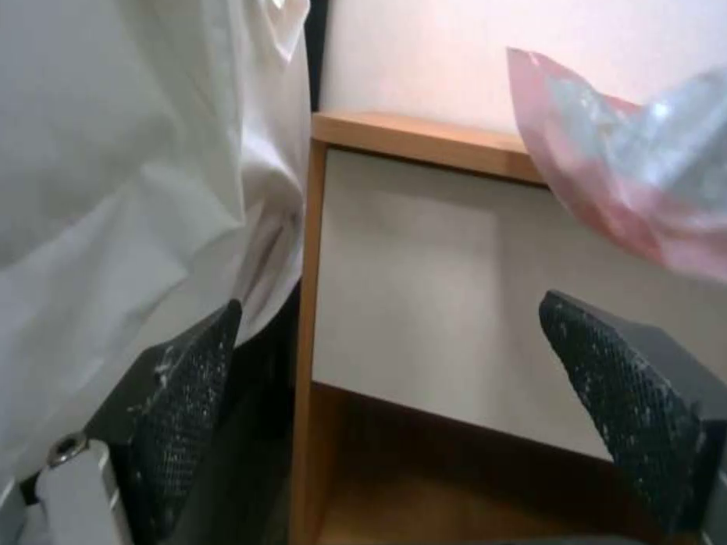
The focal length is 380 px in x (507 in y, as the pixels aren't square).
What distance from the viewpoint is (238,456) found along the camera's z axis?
575 mm

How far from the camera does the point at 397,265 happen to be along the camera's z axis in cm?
28.9

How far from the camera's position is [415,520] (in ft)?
1.66

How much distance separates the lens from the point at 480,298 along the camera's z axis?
0.927 feet

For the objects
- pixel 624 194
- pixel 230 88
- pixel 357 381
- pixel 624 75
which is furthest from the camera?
pixel 624 75

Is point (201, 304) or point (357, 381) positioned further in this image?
point (357, 381)

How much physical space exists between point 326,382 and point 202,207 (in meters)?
0.21

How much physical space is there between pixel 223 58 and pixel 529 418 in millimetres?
284

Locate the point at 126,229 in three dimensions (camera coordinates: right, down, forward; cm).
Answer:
(-7.8, -1.0, 12.4)

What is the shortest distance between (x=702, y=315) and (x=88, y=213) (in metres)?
0.35

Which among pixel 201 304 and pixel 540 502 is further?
pixel 540 502

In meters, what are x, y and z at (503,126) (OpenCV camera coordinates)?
(0.203, -0.159, 0.555)

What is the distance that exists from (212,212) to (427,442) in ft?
1.82

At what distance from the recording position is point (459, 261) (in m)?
0.28

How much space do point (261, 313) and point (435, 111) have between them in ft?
1.17

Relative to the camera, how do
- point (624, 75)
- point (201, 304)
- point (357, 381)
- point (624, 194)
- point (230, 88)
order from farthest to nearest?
1. point (624, 75)
2. point (357, 381)
3. point (201, 304)
4. point (624, 194)
5. point (230, 88)

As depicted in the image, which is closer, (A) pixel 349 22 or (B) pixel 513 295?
(B) pixel 513 295

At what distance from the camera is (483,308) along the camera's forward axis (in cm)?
28.4

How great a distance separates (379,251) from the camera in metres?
0.29

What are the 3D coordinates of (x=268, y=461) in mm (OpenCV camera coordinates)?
(-152, 227, 604)

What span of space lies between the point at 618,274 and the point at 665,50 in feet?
1.28

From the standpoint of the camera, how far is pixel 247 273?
0.34 m

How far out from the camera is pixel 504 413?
0.30 metres
